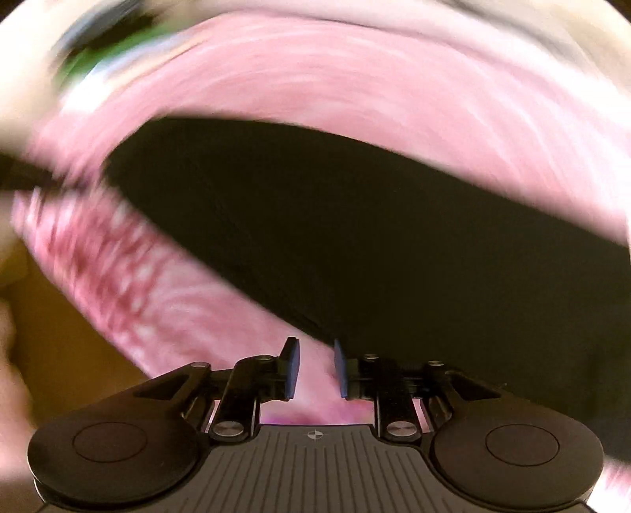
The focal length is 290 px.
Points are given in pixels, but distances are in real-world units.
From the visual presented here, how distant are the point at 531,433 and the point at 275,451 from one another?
0.186 feet

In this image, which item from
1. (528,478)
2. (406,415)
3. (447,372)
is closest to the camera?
(528,478)

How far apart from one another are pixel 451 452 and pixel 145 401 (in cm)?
7.2

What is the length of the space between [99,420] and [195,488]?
32 mm

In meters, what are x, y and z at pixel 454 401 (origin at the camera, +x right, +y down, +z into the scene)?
(0.035, 0.033, 0.065)

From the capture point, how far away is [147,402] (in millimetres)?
61

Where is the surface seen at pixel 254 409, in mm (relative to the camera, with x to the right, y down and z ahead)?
(-15, 33, 66)

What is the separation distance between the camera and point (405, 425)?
5.7 cm

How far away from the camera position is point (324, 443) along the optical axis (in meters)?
0.054

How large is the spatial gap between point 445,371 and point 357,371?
0.030 m

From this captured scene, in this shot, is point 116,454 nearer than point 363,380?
Yes

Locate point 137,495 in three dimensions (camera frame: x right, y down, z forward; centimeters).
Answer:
(-3.0, 3.8, 3.2)

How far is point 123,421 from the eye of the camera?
0.051 meters

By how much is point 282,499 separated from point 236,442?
0.74 inches

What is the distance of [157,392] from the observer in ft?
0.228

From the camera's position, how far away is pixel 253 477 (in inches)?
1.69

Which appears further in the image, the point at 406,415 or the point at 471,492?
the point at 406,415

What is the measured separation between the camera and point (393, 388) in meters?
0.076

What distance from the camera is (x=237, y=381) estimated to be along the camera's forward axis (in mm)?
79

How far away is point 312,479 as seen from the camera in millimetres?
43

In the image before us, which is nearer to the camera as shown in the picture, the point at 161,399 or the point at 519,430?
the point at 519,430

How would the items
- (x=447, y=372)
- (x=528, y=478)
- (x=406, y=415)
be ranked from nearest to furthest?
(x=528, y=478) → (x=406, y=415) → (x=447, y=372)
